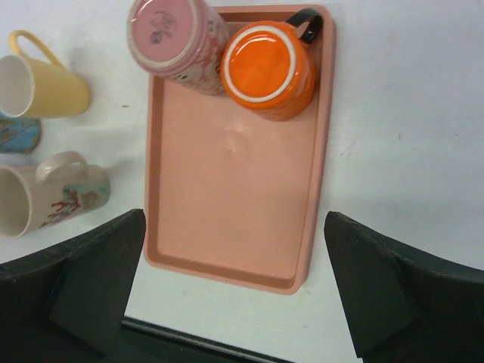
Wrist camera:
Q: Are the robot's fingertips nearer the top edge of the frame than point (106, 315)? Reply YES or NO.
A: YES
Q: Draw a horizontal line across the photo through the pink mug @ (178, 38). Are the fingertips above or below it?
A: below
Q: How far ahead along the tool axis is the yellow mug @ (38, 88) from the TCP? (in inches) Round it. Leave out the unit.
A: 10
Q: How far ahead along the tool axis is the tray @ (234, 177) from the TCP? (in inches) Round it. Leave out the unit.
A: 7
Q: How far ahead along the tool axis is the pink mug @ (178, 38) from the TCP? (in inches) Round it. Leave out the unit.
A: 7
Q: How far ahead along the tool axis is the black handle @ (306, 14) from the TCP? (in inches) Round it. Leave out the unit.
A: 9
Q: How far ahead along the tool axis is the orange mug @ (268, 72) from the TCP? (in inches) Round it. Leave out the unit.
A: 7
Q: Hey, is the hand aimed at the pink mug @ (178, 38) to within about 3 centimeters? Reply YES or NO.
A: NO
